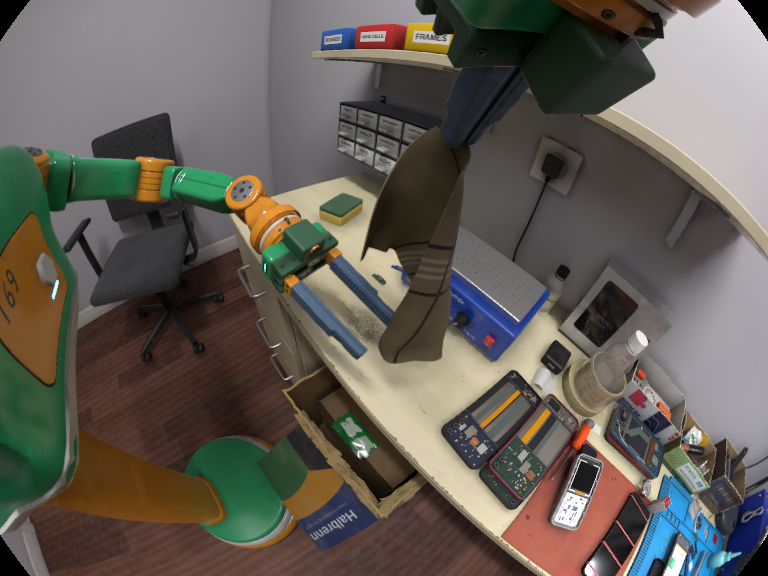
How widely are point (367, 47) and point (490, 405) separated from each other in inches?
24.39

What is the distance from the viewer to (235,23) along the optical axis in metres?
0.733

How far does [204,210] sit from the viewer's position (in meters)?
1.312

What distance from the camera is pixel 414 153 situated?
8.17 inches

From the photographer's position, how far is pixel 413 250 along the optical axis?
31.9 centimetres

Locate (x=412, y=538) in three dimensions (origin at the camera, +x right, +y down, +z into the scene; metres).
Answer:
(0.100, 0.880, 0.680)

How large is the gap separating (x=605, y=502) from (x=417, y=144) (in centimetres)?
53.0

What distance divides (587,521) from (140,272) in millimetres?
1407

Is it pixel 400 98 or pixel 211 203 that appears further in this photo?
pixel 400 98

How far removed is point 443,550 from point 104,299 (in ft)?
5.155

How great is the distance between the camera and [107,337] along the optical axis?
38.82 inches

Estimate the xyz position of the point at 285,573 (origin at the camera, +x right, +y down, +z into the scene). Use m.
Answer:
(-0.334, 0.968, 0.524)

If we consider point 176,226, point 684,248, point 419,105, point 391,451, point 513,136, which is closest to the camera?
point 684,248

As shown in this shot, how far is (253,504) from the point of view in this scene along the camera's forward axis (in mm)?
563

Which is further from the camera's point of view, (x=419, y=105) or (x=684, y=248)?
(x=419, y=105)

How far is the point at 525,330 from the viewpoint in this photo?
1.471ft

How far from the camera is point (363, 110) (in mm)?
557

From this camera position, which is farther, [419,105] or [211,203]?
[419,105]

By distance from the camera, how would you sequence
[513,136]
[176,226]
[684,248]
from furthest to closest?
1. [176,226]
2. [513,136]
3. [684,248]

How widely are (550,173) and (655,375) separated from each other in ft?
1.478

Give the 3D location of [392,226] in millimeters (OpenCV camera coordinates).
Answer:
(9, -64, 283)

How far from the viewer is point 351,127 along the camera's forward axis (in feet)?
2.013

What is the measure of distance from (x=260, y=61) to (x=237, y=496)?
183.2 cm
